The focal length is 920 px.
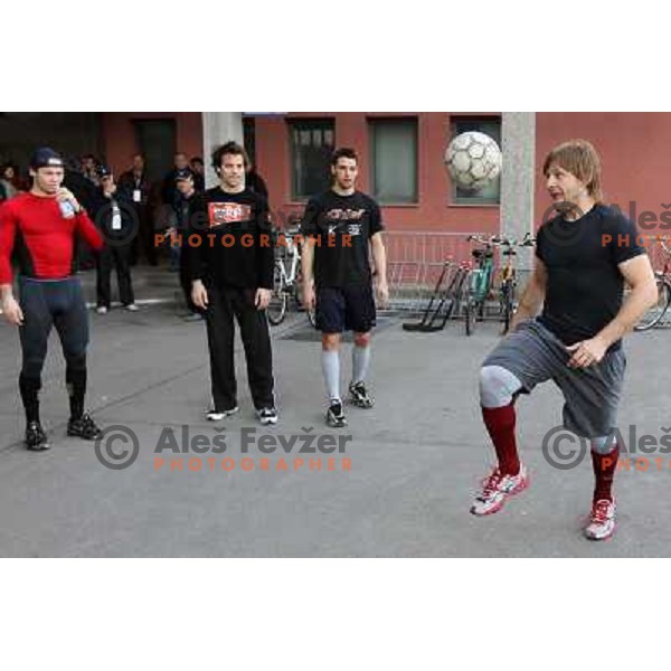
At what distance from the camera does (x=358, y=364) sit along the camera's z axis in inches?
262

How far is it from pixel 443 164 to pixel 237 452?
8.28 meters

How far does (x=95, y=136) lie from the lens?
48.4 feet

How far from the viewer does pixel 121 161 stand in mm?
14781

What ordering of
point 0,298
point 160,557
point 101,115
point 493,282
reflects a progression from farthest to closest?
point 101,115, point 493,282, point 0,298, point 160,557

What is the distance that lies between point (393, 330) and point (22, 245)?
15.9 ft

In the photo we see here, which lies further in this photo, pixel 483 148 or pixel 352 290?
pixel 483 148

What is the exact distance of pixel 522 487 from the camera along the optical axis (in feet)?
14.7

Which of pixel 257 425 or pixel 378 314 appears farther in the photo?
pixel 378 314

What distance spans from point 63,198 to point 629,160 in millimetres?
8926

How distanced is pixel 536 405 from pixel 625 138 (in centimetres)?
706

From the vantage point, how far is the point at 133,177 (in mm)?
12297

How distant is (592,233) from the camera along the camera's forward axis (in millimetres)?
4043

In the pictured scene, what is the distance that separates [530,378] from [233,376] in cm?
275

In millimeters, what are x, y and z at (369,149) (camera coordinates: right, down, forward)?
(502, -2741, 13469)

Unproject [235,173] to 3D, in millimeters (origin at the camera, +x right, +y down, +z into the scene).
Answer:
(-661, -1067, 6043)

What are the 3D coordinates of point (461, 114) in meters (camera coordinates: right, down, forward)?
(1.76, -3.09, 12.80)

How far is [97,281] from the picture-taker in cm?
1122

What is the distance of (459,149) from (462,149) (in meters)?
0.05

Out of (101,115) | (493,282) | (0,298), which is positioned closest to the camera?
(0,298)

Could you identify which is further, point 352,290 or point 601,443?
point 352,290

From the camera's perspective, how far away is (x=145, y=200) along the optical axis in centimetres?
1335

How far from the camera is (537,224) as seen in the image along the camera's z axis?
497 inches
